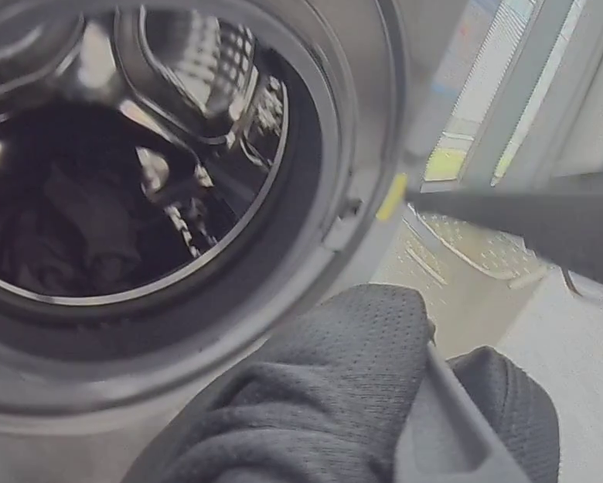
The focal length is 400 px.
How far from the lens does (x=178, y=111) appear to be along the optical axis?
53.5 centimetres

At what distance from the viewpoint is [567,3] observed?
1.395 m

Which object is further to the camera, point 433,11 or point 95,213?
point 95,213

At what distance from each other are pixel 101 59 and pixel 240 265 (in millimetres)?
286

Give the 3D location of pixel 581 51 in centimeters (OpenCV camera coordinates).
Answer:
(141.4, -88.0, 154.5)

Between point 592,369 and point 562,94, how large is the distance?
1.381 metres

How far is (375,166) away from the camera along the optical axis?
1.205ft

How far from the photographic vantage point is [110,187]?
16.71 inches

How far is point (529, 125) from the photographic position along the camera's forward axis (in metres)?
1.811

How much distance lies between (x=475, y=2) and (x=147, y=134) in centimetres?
44.4

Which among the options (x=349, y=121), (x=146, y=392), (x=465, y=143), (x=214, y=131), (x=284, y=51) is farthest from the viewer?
(x=465, y=143)

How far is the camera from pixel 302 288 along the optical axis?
422 mm

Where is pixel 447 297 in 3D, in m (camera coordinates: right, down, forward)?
(0.244, 0.104, 0.677)

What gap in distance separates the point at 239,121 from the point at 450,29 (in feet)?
1.266

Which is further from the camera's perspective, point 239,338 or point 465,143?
point 465,143

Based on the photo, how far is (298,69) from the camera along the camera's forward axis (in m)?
0.244

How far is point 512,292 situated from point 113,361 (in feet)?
2.151

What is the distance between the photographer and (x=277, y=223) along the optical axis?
1.257ft

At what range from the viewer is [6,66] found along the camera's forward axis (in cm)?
36.7

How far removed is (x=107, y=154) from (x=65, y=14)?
1.062 ft

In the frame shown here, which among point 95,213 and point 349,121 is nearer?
point 349,121

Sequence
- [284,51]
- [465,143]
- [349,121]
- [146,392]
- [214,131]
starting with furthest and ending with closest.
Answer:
1. [465,143]
2. [214,131]
3. [146,392]
4. [349,121]
5. [284,51]

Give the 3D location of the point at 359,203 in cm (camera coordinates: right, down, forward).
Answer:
(5.6, -3.5, 38.9)
